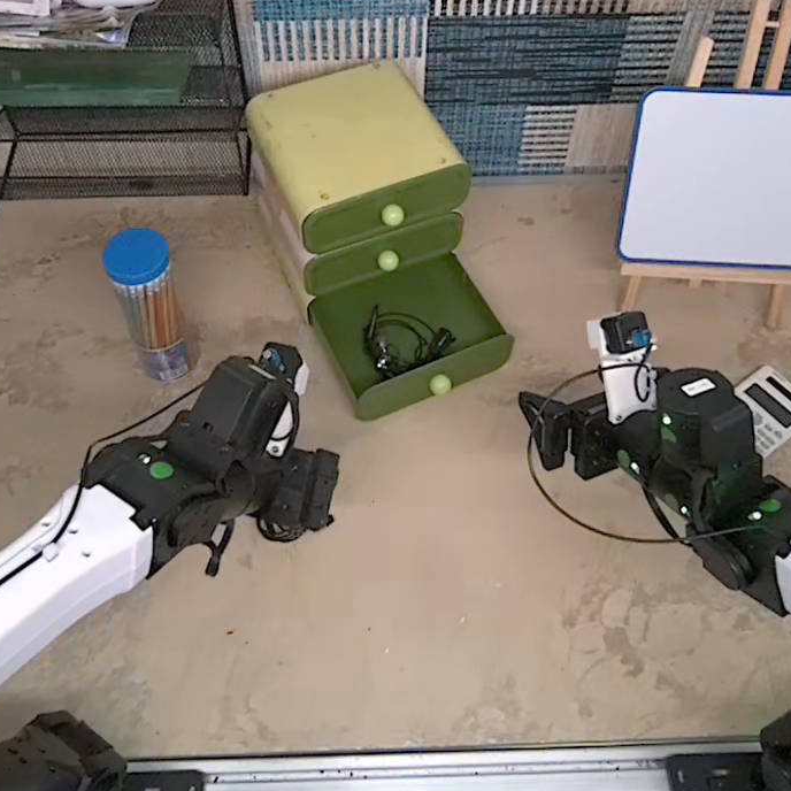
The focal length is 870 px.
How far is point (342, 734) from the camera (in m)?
0.798
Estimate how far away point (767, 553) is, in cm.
60.0
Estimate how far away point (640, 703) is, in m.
0.814
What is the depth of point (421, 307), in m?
1.059
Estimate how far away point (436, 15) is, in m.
1.073
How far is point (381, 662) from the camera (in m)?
0.838
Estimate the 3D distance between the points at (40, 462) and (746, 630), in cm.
75.6
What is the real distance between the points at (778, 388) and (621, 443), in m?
0.363
